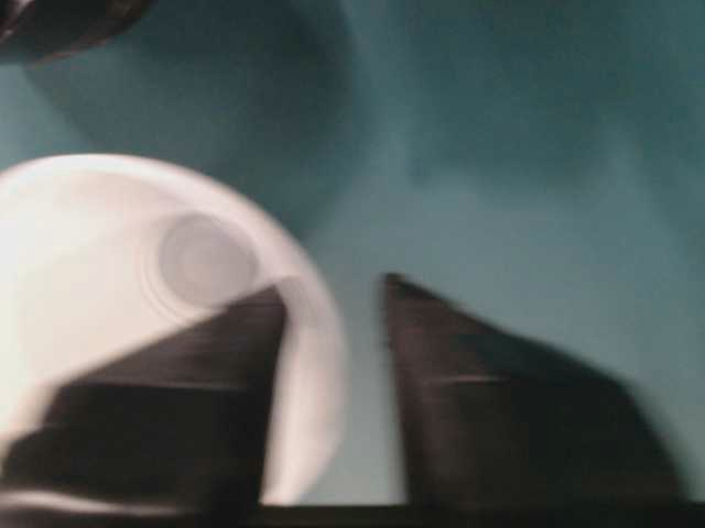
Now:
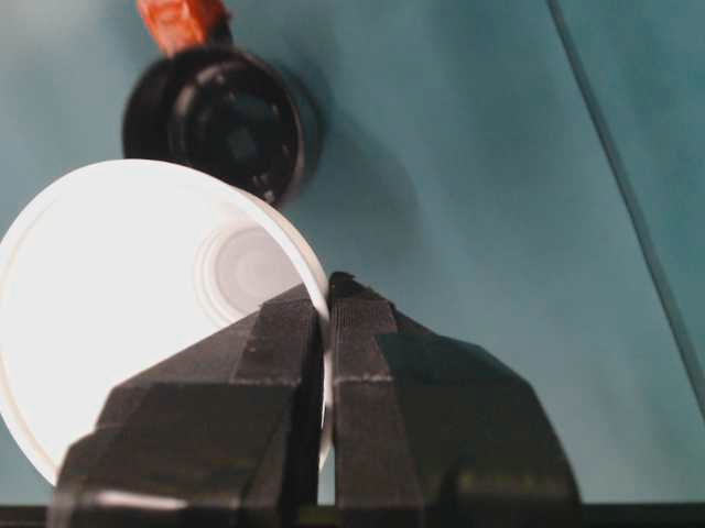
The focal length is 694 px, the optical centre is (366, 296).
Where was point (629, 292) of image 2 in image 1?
out of view
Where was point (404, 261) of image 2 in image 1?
[335, 132]
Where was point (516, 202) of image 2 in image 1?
[529, 21]
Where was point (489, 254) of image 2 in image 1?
[483, 117]
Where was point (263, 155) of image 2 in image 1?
out of view
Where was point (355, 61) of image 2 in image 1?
out of view
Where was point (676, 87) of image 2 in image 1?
out of view
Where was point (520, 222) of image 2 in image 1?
[537, 58]
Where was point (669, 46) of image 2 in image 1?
out of view
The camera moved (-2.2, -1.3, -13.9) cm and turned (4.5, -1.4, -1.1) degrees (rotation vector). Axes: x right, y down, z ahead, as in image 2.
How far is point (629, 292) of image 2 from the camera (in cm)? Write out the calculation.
Match in image 1: out of view, so can't triangulate
Depth ≈ 32.8 cm
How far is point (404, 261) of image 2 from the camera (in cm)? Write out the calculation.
Match in image 1: (335, 132)
Lens distortion: small
Corrected for the turn = (335, 132) rotated by (-4.5, 1.4, 1.1) degrees = (355, 188)
Disparity in y = 188 - 261 = -73 px
Pixels from centre = 188 - 296 = -108 px
Depth = (focal length * move down - pixels from centre * move ahead) / disparity = (694 * (-1.3) - (-108) * (-13.9)) / (-73) = (-902.2 - 1501.2) / (-73) = -2403.4 / (-73) = 32.9 cm
